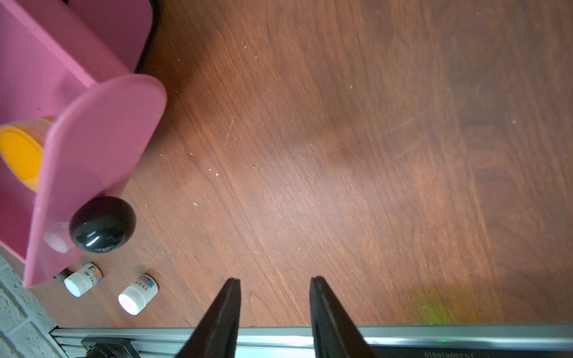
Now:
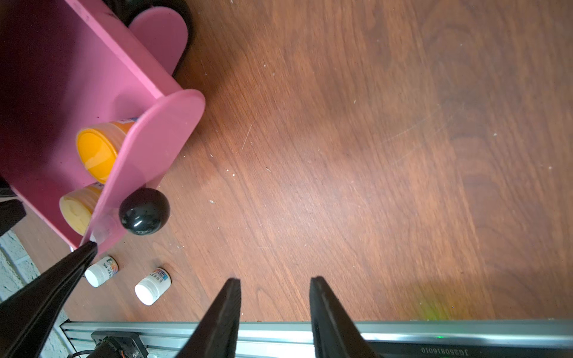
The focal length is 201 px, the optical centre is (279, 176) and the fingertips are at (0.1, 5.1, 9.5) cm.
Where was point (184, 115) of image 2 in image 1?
[137, 108]
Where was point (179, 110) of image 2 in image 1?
[126, 101]
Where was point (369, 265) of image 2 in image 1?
[368, 268]
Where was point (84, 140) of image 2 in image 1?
[6, 141]
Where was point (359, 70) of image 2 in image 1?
[355, 50]
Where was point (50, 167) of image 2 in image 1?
out of view
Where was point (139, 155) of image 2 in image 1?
[81, 158]
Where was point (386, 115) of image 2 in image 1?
[387, 102]
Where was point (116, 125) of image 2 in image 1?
[51, 121]
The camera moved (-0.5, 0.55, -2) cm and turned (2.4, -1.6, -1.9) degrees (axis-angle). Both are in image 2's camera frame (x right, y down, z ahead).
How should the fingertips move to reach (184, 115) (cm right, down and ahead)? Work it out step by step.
Match in image 1: (137, 108)
Lens distortion: small
Without the rotation = (137, 108) rotated by (-2.4, 1.6, 1.9) degrees = (149, 114)
Disparity in x = 149 − 184 = -35 px
Pixels from centre = 149 − 279 = -130 px
Depth = (focal length × move right − pixels from centre × move ahead) ÷ disparity = (201 × (-0.5) − (-130) × (-2)) ÷ (-35) = (-100.5 − 260) ÷ (-35) = -360.5 ÷ (-35) = 10.3 cm
Right of the camera ≈ -4.8 cm
Down from the camera ≈ -2.9 cm
Offset = (right, down, depth) − fingertips = (-4.8, -2.9, 10.3) − (0.1, 5.1, 9.5) = (-4.9, -8.0, 0.8) cm
Between the fingers? no
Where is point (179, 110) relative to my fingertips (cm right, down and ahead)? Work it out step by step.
Match in image 1: (126, 101)
Lens distortion: small
Without the rotation = (126, 101) rotated by (-2.4, 1.6, 1.9) degrees = (139, 107)
Disparity in x = 139 − 179 = -40 px
Pixels from centre = 139 − 279 = -140 px
Depth = (focal length × move right − pixels from centre × move ahead) ÷ disparity = (201 × (-0.5) − (-140) × (-2)) ÷ (-40) = (-100.5 − 280) ÷ (-40) = -380.5 ÷ (-40) = 9.5 cm
Right of the camera ≈ -4.7 cm
Down from the camera ≈ -2.9 cm
Offset = (right, down, depth) − fingertips = (-4.7, -2.9, 9.5) − (0.1, 5.1, 9.5) = (-4.8, -8.0, 0.0) cm
Between the fingers? no
